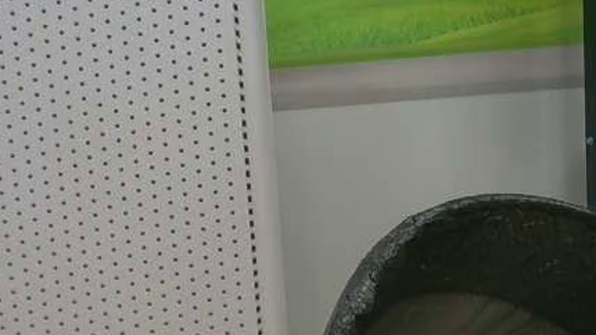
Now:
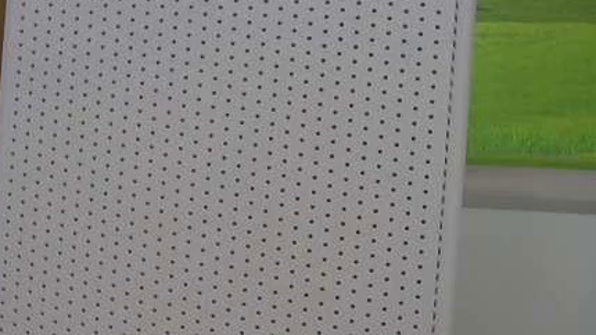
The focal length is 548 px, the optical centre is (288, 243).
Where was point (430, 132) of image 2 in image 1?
[217, 5]
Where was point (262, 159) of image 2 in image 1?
[56, 55]
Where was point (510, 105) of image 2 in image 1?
[349, 1]
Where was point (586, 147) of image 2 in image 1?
[425, 34]
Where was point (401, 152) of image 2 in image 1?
[192, 30]
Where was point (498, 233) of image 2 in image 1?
[354, 128]
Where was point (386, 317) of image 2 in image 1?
[202, 194]
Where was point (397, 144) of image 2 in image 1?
[186, 22]
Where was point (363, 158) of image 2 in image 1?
[156, 40]
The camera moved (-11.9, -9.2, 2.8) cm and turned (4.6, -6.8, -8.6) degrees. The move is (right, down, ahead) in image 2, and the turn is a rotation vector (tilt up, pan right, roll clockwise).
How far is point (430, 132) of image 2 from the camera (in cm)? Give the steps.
In image 1: (217, 5)
Lens distortion: small
Without the rotation = (217, 5) rotated by (-4.6, 6.8, 8.6) degrees = (315, 54)
Parallax in x = 315 − 430 = -115 px
Pixels from centre = 315 − 288 = 27 px
Depth = (focal length × move right − pixels from centre × move ahead) ÷ parallax = (548 × (-11.9) − 27 × 2.8) ÷ (-115) = (-6521.2 − 75.6) ÷ (-115) = -6596.8 ÷ (-115) = 57.4 cm
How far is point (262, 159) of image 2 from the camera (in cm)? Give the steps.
In image 1: (56, 55)
Lens distortion: small
Without the rotation = (56, 55) rotated by (-4.6, 6.8, 8.6) degrees = (159, 83)
Parallax in x = 159 − 262 = -103 px
Pixels from centre = 159 − 288 = -129 px
Depth = (focal length × move right − pixels from centre × move ahead) ÷ parallax = (548 × (-11.9) − (-129) × 2.8) ÷ (-103) = (-6521.2 − (-361.2)) ÷ (-103) = -6160 ÷ (-103) = 59.8 cm
